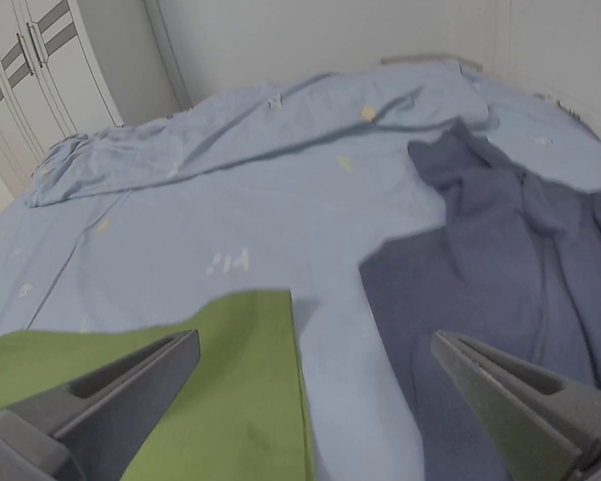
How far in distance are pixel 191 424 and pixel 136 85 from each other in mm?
1393

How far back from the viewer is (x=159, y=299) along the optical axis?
10.09 inches

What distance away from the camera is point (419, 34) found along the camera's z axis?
95.6 cm

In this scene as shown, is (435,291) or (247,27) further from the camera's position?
(247,27)

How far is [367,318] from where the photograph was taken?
202mm

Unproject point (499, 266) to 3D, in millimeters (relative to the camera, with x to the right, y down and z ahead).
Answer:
(170, 26, 185)

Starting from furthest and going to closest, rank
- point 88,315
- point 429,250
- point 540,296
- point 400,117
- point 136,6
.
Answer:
point 136,6 → point 400,117 → point 88,315 → point 429,250 → point 540,296

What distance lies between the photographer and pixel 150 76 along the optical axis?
1.06m

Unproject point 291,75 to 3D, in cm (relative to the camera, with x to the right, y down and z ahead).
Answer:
(-5.5, -86.4, 118.7)

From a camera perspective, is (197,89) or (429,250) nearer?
(429,250)

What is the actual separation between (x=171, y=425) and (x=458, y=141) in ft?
1.56

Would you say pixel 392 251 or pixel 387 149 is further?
pixel 387 149

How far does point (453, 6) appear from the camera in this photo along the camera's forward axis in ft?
2.53

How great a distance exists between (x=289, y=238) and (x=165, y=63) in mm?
1519

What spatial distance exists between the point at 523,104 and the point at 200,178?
2.401 feet

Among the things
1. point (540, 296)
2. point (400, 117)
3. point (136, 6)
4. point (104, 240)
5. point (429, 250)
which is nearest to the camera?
point (540, 296)

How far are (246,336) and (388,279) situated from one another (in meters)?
0.12

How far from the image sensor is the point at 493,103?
448 millimetres

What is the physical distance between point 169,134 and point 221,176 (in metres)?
0.22

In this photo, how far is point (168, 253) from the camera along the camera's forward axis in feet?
1.01

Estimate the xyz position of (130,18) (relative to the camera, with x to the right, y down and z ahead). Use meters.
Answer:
(-0.865, -1.058, 0.837)

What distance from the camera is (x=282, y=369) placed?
0.18 meters

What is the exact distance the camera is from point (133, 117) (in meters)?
0.99
